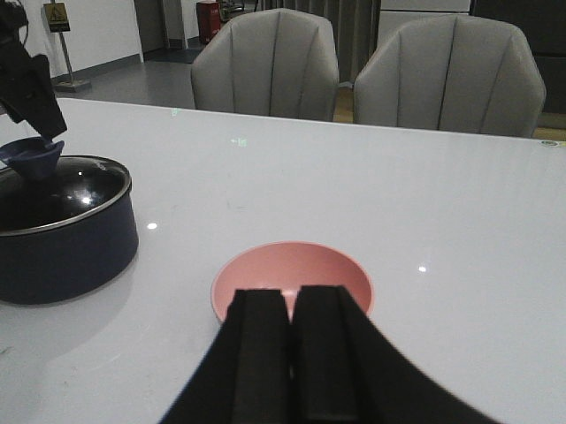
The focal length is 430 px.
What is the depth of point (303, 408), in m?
0.080
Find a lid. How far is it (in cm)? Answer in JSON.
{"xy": [85, 185], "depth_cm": 45.9}
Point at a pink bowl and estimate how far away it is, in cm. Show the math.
Position in the image: (284, 265)
Edges: (213, 283), (367, 275)
Size in pixels = sqrt((367 - 213)^2 + (283 - 275)^2) = 154 px
Real size ≈ 13.9 cm
Distance = focal length * real size / size in pixels = 430 * 13.9 / 154 = 38.8 cm
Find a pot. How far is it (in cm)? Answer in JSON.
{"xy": [69, 234], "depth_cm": 40.3}
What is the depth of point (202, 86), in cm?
138.1
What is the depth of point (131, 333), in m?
0.399
